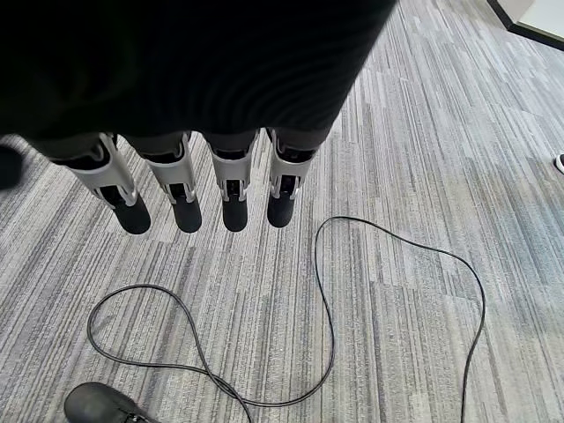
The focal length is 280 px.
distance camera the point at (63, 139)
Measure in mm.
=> 62 mm.
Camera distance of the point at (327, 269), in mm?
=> 626 mm.
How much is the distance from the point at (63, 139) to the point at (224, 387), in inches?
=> 20.9 in.
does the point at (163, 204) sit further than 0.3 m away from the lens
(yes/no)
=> Yes.
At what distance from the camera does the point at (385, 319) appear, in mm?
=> 588 mm.
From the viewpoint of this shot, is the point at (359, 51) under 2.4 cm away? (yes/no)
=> No.
